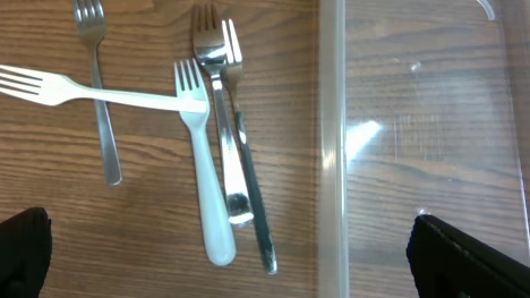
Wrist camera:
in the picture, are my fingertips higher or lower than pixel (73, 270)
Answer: higher
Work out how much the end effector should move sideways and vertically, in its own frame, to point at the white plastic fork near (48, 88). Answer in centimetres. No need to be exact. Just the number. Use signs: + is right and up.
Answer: -15, -6
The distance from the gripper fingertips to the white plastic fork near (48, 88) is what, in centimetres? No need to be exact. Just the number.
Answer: 26
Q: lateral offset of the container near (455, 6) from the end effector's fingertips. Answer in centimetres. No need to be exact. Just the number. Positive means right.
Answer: +20
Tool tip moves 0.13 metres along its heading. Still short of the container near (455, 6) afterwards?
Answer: yep
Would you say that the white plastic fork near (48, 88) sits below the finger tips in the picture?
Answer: nope
